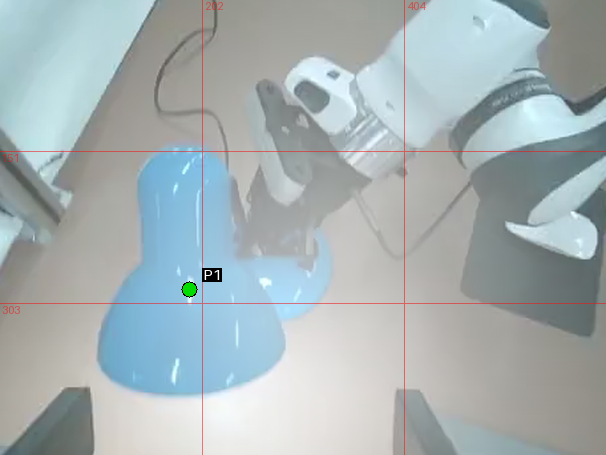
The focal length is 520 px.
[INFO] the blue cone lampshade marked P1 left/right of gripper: left
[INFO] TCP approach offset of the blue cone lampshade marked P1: 13.4 centimetres
